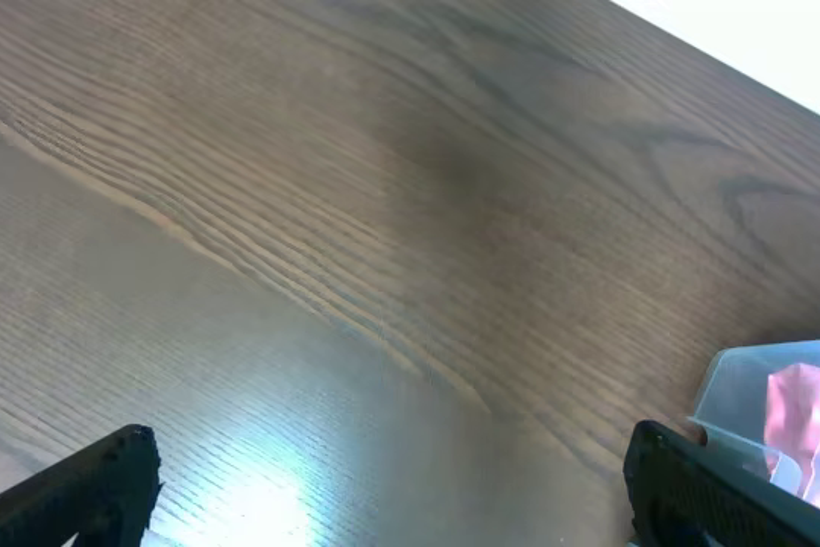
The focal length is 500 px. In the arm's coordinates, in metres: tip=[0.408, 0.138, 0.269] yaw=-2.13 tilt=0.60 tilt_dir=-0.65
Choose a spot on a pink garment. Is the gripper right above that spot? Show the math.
Pink garment: pixel (814, 395)
Going straight down, the gripper lands at: (351, 371)
Offset right in the picture ~ 0.302 m
Offset up in the picture ~ -0.009 m
Picture right, in the arm's axes = (cos(yaw), sin(yaw)) = (cos(-2.13), sin(-2.13)) = (-0.531, -0.848)
Picture up, in the arm's axes = (-sin(yaw), cos(yaw)) = (0.848, -0.531)
Move = offset right * picture right + offset up * picture up = 0.302 * (-0.531, -0.848) + (-0.009) * (0.848, -0.531) = (-0.168, -0.251) m
New position = tip + move = (0.408, 0.138) + (-0.168, -0.251) = (0.240, -0.113) m
Distance to move = sqrt((-0.168)**2 + (-0.251)**2) = 0.302 m
Lined up (within 0.02 m)? 0.302 >= 0.02, so no
